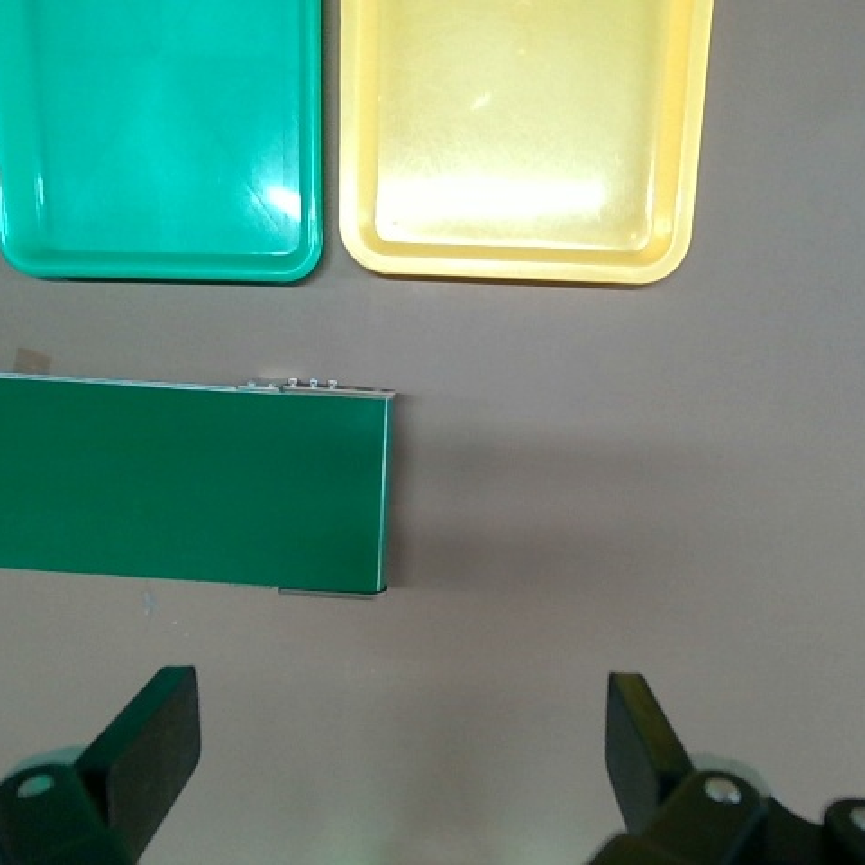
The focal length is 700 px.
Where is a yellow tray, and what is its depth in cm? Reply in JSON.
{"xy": [519, 134], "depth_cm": 53.6}
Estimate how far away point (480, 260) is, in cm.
53.3
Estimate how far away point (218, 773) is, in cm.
63.9
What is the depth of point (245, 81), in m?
0.533
